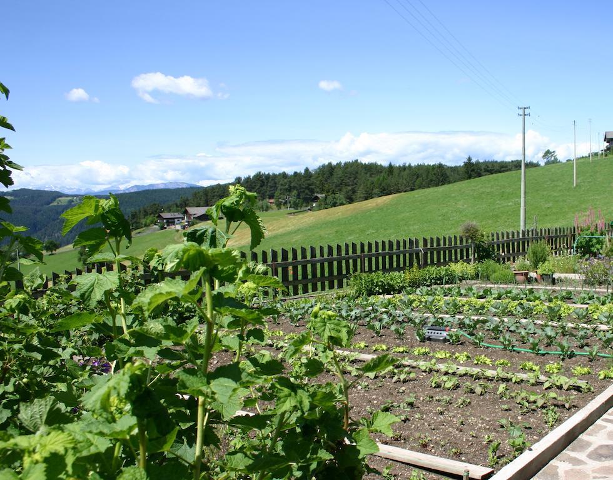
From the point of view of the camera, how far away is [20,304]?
78.0 inches

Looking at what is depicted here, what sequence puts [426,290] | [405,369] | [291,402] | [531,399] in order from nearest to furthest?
[291,402] → [531,399] → [405,369] → [426,290]

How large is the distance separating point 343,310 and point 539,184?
4469cm

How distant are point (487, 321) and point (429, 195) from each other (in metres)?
43.9

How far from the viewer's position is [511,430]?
342cm

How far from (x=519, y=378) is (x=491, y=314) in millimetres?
2573

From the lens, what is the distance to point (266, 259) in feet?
33.6

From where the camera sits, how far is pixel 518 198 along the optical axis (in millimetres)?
41312

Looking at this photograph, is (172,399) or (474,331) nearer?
(172,399)

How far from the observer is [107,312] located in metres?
1.52

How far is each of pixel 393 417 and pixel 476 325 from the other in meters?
4.75

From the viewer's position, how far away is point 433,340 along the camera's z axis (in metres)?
5.79

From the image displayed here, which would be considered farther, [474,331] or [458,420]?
[474,331]

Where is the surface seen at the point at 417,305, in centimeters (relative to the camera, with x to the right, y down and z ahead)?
(169, 99, 777)

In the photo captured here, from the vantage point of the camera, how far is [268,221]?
6631 centimetres

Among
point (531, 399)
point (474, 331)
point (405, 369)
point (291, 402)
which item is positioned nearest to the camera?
point (291, 402)

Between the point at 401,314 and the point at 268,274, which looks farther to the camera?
the point at 401,314

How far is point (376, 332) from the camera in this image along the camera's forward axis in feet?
19.8

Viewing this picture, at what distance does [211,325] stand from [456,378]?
3.88 meters

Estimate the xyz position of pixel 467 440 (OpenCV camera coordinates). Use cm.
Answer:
(108, 134, 342)

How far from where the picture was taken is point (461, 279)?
11.6 m

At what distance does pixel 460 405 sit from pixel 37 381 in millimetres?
3120

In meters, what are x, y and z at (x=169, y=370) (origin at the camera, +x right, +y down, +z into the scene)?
(-0.35, 0.33, 1.30)
